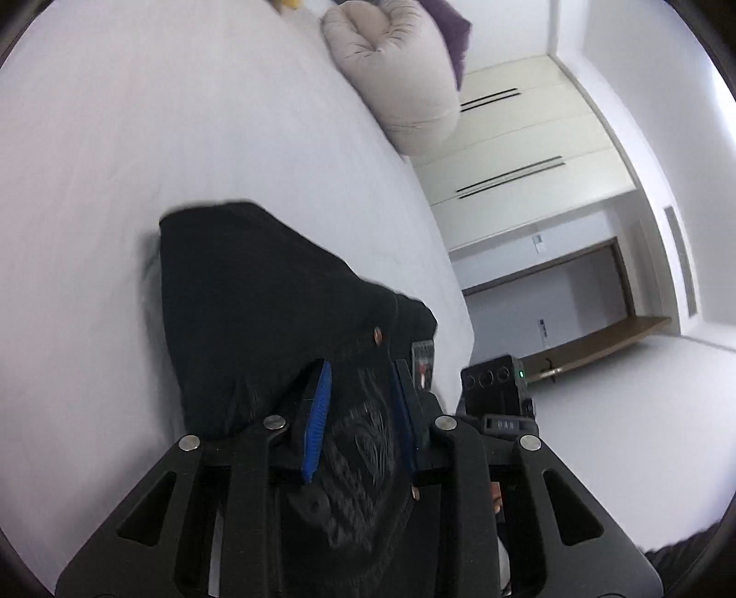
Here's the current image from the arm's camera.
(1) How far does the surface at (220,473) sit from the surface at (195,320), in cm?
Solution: 5cm
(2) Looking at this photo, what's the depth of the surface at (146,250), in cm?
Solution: 9cm
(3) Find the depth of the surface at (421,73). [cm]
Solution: 68cm
